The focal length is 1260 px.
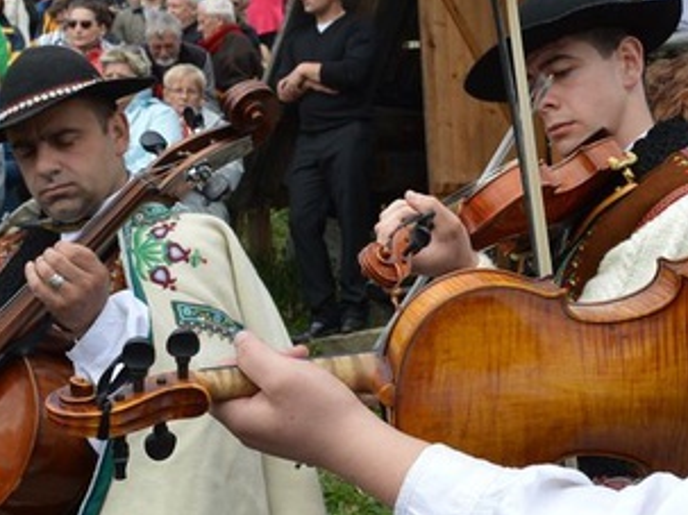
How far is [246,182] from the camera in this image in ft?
28.5

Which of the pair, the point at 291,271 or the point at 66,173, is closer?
the point at 66,173

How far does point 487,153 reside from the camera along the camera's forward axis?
8.49m

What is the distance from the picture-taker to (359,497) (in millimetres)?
6100

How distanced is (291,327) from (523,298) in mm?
7032

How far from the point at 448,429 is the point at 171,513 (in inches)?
47.1

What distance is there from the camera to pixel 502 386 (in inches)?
59.9

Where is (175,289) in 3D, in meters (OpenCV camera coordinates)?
(-0.35, 0.07, 2.67)

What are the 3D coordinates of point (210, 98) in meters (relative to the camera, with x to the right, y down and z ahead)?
(-0.80, -0.96, 7.73)

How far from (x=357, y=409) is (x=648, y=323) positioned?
0.46 m

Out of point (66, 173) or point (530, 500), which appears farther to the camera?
point (66, 173)

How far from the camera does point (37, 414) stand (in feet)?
7.90

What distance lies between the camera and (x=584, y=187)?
8.26ft

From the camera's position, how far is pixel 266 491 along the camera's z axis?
279 centimetres

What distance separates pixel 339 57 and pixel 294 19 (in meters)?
0.52

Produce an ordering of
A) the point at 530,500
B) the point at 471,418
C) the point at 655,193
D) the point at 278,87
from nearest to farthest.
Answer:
the point at 530,500 → the point at 471,418 → the point at 655,193 → the point at 278,87

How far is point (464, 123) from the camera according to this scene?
8.29 metres

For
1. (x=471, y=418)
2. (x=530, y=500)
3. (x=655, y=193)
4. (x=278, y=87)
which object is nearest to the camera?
(x=530, y=500)

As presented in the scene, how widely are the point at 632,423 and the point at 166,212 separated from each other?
157 cm

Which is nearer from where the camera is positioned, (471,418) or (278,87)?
(471,418)

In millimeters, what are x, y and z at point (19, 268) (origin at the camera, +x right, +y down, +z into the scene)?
(-717, 25, 2871)

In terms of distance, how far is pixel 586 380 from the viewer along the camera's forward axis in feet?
5.12

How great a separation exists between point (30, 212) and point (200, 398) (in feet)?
5.30
